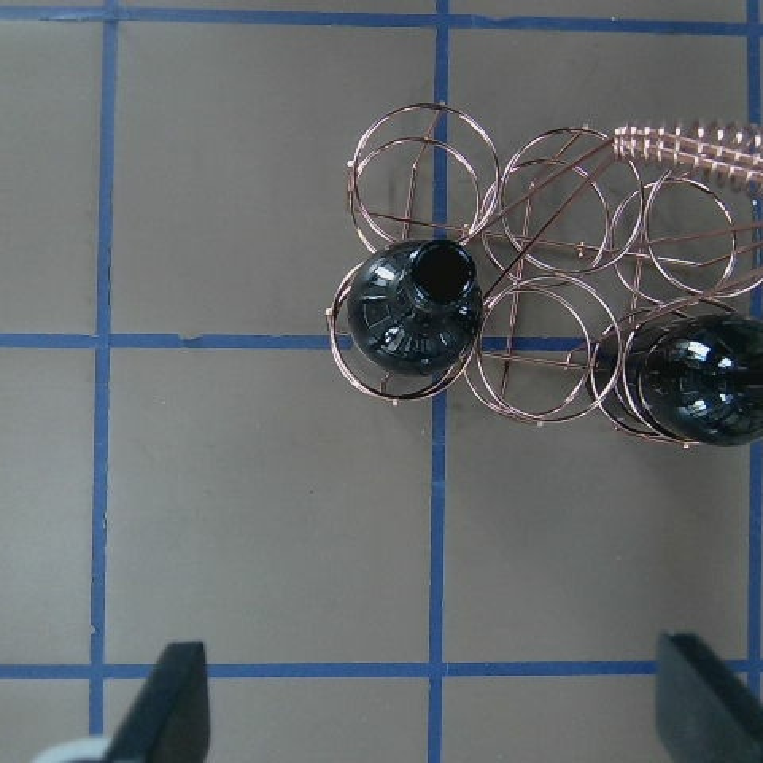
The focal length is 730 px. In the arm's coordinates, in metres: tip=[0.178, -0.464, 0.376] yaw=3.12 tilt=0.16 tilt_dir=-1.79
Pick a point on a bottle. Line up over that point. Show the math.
Bottle: pixel (417, 293)
Where the gripper would land: (375, 494)
Error right in the image ≈ 0.011 m
Error up in the image ≈ 0.101 m
Image right, in the arm's axes = (cos(yaw), sin(yaw)) = (cos(3.12), sin(3.12)) = (-1.000, 0.022)
Image up, in the arm's axes = (-sin(yaw), cos(yaw)) = (-0.022, -1.000)
Move = error right × image right + error up × image up = 0.011 × (-1.000, 0.022) + 0.101 × (-0.022, -1.000) = (-0.013, -0.101) m
Goal = tip + move = (0.178, -0.464) + (-0.013, -0.101) = (0.165, -0.565) m
Length of the move = √((-0.013)² + (-0.101)²) = 0.102 m
Lined up before the move (within 0.02 m)? 0.102 ≥ 0.02, so no
